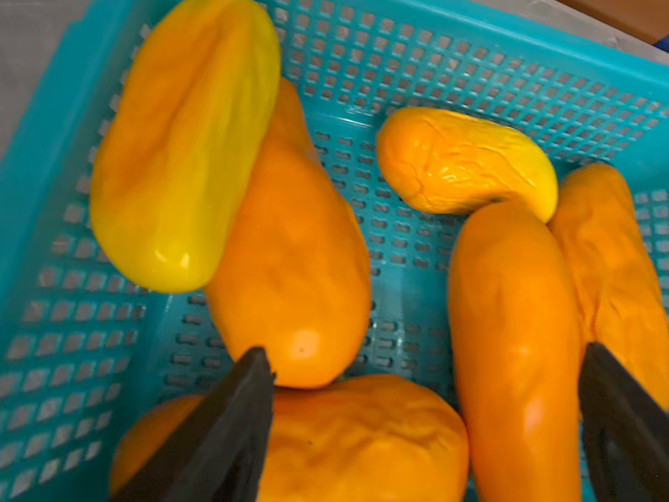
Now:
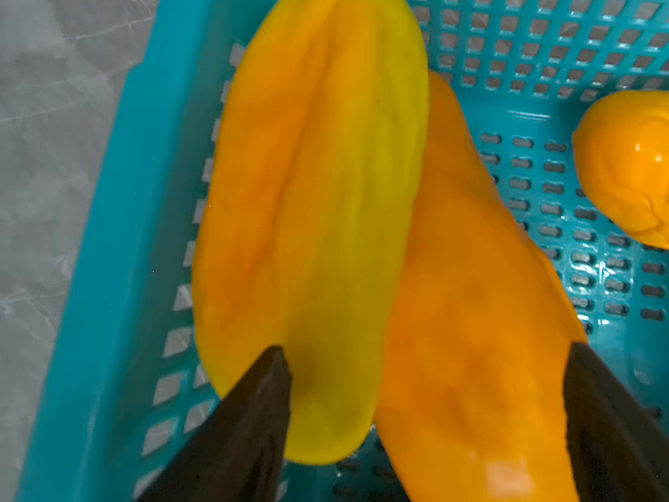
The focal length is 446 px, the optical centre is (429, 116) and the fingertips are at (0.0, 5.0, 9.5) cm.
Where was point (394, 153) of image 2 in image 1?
[253, 104]
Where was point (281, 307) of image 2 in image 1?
[166, 179]
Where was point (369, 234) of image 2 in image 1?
[231, 144]
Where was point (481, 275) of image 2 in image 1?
[301, 200]
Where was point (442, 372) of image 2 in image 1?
[265, 256]
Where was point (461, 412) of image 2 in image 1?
[276, 279]
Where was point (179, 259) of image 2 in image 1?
[85, 156]
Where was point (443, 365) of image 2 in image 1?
[267, 252]
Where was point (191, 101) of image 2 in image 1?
[110, 54]
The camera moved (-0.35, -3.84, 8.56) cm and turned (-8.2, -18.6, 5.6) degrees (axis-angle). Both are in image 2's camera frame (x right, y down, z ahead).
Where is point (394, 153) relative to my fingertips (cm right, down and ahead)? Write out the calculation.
Match in image 1: (253, 104)
Lens distortion: small
Without the rotation = (253, 104) rotated by (8.2, 18.6, -5.6) degrees = (402, 52)
Disparity in y = 52 - 153 = -101 px
Pixels from centre = 52 - 116 = -64 px
Depth = (focal length * move down - pixels from centre * move ahead) / disparity = (446 * (-3.84) - (-64) * 8.56) / (-101) = (-1712.64 - (-547.84)) / (-101) = -1164.8 / (-101) = 11.5 cm
Right of the camera = (x - centre x) * depth / focal length = (394 - 429) * 11.5 / 446 = -0.9 cm
Down from the camera = (y - centre y) * depth / focal length = (153 - 116) * 11.5 / 446 = 1.0 cm
Offset = (right, down, depth) - fingertips = (-0.9, 1.0, 11.5) - (0.0, 5.0, 9.5) = (-0.9, -4.0, 2.0) cm
Between the fingers? no
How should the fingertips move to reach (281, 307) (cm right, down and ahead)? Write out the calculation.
Match in image 1: (166, 179)
Lens distortion: small
Without the rotation = (166, 179) rotated by (8.2, 18.6, -5.6) degrees = (340, 126)
Disparity in y = 126 - 307 = -181 px
Pixels from centre = 126 - 116 = 10 px
Depth = (focal length * move down - pixels from centre * move ahead) / disparity = (446 * (-3.84) - 10 * 8.56) / (-181) = (-1712.64 - 85.6) / (-181) = -1798.24 / (-181) = 9.9 cm
Right of the camera ~ -3.3 cm
Down from the camera ~ 4.0 cm
Offset = (right, down, depth) - fingertips = (-3.3, 4.0, 9.9) - (0.0, 5.0, 9.5) = (-3.3, -1.0, 0.4) cm
Between the fingers? maybe
